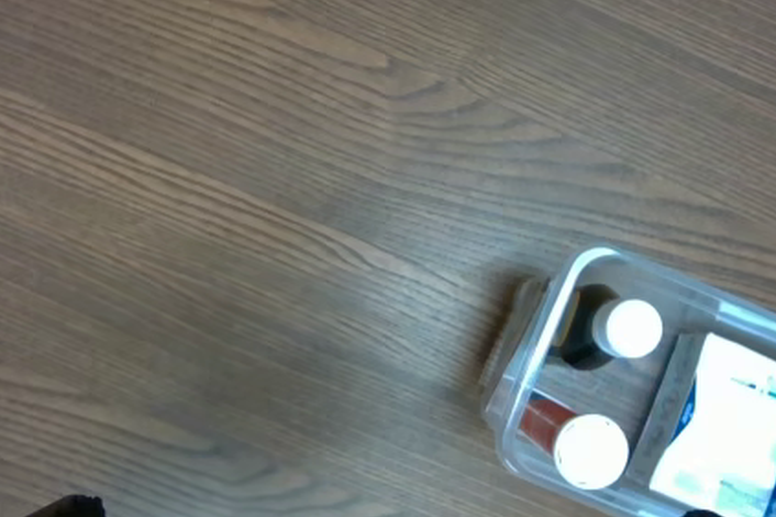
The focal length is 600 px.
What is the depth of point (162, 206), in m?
0.388
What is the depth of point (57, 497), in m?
0.387
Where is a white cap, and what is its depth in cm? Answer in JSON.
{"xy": [591, 448], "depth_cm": 27.1}
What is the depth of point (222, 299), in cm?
39.3
